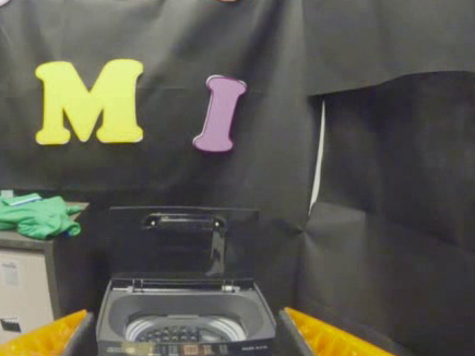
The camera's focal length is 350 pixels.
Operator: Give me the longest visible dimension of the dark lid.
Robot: about 34.4 cm
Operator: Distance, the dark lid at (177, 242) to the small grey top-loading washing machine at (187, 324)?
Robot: about 24.2 cm
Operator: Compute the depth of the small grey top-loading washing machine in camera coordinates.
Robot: about 80.4 cm
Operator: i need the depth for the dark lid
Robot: about 82.7 cm
